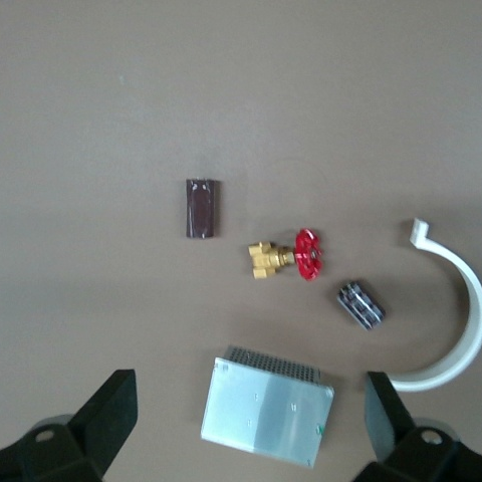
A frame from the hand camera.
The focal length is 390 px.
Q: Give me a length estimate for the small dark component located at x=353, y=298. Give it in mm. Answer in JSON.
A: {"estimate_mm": 51}
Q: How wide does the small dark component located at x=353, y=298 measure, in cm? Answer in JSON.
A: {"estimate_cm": 2.6}
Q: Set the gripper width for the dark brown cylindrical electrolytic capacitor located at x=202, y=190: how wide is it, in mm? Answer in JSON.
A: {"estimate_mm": 28}
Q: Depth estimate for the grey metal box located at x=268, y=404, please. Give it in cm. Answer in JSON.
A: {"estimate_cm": 41.6}
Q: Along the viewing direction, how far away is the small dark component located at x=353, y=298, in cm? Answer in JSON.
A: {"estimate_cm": 39.9}
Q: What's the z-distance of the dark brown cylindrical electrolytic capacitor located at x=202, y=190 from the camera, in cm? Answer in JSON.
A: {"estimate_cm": 40.2}
